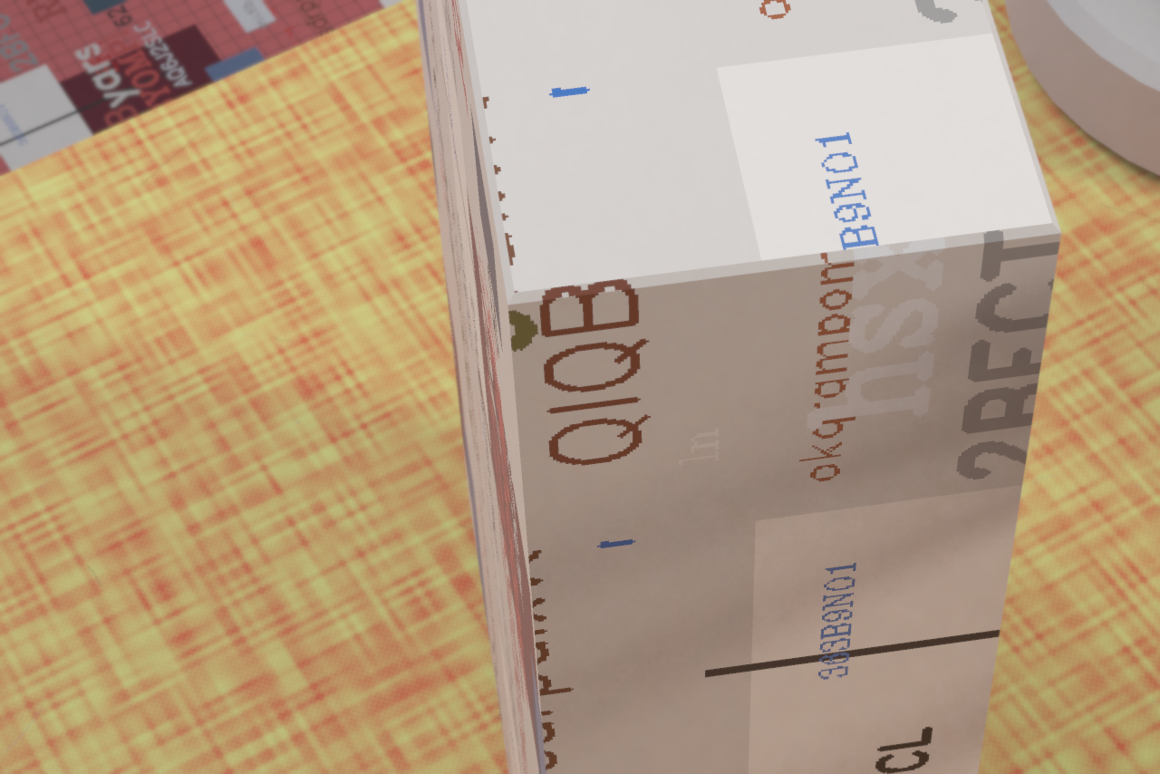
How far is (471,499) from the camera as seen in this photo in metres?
0.62

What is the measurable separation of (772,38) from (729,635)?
7.4cm

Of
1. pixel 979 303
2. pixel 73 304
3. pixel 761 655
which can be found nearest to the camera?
pixel 979 303

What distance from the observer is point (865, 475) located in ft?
1.05

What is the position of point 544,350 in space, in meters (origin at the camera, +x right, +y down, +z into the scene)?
(-0.004, -0.004, 0.293)

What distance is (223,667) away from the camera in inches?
24.62

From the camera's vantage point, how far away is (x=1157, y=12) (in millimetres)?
686

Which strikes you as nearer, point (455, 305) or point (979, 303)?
point (979, 303)

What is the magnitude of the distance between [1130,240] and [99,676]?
0.26m

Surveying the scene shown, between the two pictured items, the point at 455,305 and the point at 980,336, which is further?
the point at 455,305

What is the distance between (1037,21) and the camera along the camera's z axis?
0.70 m

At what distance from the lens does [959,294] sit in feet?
0.97

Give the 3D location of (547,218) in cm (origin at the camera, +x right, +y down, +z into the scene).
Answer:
(-0.3, -1.7, 29.2)

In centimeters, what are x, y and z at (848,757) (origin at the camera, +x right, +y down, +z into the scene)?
(3.4, 4.7, 36.7)

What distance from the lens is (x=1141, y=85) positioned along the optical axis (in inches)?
26.71

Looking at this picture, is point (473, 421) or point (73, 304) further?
point (73, 304)

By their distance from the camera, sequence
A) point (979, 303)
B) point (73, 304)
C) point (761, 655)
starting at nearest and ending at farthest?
point (979, 303)
point (761, 655)
point (73, 304)

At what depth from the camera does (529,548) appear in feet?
1.05

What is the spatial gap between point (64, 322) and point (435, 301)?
8.7cm

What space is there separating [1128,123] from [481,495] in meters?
0.24

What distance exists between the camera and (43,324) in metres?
0.68

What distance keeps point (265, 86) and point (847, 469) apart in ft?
1.42
